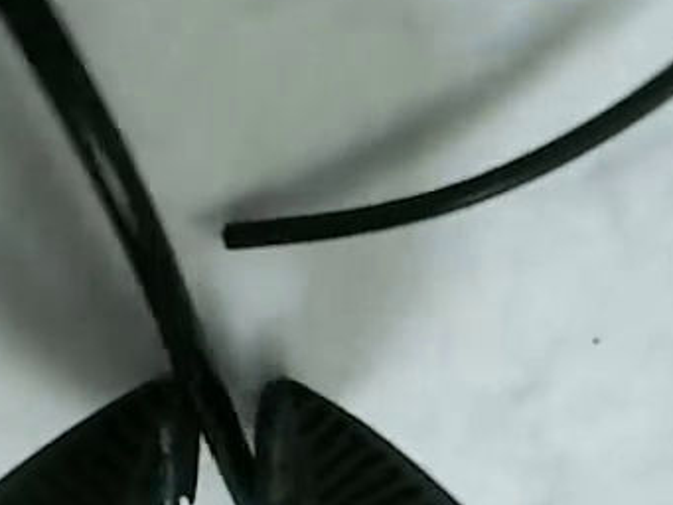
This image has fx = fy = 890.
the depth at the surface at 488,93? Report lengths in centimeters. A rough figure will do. 11 centimeters
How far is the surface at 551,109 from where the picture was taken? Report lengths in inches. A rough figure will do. 4 inches
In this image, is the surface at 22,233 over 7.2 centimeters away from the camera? yes
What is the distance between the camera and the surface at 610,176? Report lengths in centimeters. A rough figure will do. 12 centimeters
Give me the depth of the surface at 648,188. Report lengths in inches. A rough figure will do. 5 inches
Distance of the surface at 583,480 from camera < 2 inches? no
